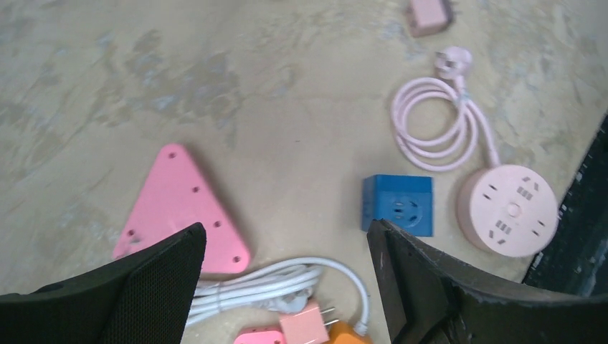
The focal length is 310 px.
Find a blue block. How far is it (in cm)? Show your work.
Position in the image: (398, 195)
Endpoints: (363, 204), (431, 206)
Size in the image = sqrt((431 - 363)^2 + (206 - 204)^2) = 68 px
Actual size ≈ 6.8 cm
Depth = focal length * actual size / size in the image = 310 * 6.8 / 68 = 31.0 cm
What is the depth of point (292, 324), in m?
0.308
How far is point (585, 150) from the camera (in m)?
0.376
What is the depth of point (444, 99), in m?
0.371
